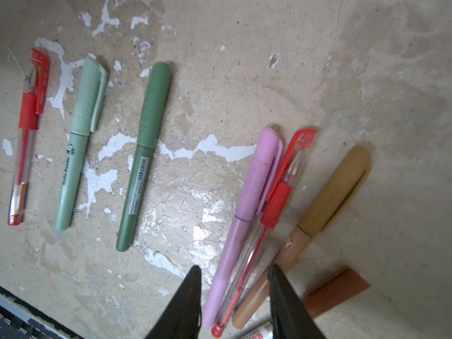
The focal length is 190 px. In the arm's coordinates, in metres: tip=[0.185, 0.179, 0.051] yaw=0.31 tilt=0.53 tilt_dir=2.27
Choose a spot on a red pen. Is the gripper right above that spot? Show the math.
Red pen: at (36, 78)
Where the gripper would land: (243, 248)
Offset right in the image: about -0.181 m
Offset up in the image: about 0.126 m
Image right, in the arm's axes = (cos(yaw), sin(yaw)) = (cos(0.31), sin(0.31)) = (0.952, 0.305)
Image up, in the arm's axes = (-sin(yaw), cos(yaw)) = (-0.305, 0.952)
Move = offset right * image right + offset up * image up = -0.181 * (0.952, 0.305) + 0.126 * (-0.305, 0.952) = (-0.211, 0.065) m
New position = tip + move = (0.185, 0.179) + (-0.211, 0.065) = (-0.026, 0.244) m
Distance to move = sqrt((-0.211)^2 + 0.065^2) = 0.221 m
Lined up (within 0.02 m)? 0.221 >= 0.02, so no
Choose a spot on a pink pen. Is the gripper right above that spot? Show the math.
Pink pen: at (264, 164)
Where the gripper would land: (243, 248)
Offset right in the image: about 0.015 m
Offset up in the image: about 0.053 m
Image right, in the arm's axes = (cos(yaw), sin(yaw)) = (cos(0.31), sin(0.31)) = (0.952, 0.305)
Image up, in the arm's axes = (-sin(yaw), cos(yaw)) = (-0.305, 0.952)
Move = offset right * image right + offset up * image up = 0.015 * (0.952, 0.305) + 0.053 * (-0.305, 0.952) = (-0.002, 0.055) m
New position = tip + move = (0.185, 0.179) + (-0.002, 0.055) = (0.183, 0.234) m
Distance to move = sqrt((-0.002)^2 + 0.055^2) = 0.055 m
Lined up (within 0.02 m)? 0.055 >= 0.02, so no
